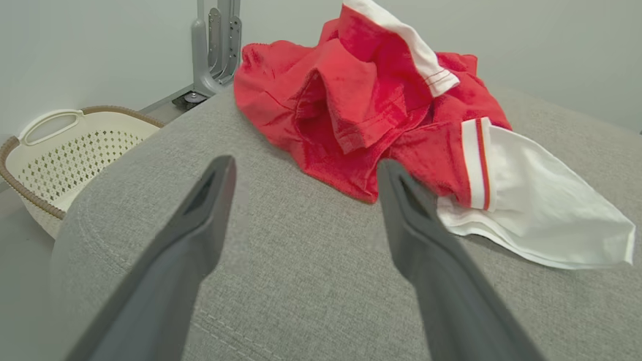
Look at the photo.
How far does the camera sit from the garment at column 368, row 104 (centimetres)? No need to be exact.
24 cm
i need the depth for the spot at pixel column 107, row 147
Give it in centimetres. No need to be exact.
65 cm
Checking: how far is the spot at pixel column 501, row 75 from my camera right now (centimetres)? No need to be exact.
73 cm
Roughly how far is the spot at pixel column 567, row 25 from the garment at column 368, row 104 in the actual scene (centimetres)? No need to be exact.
62 cm
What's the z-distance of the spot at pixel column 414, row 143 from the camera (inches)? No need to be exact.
10 in
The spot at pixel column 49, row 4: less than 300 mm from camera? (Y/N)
N
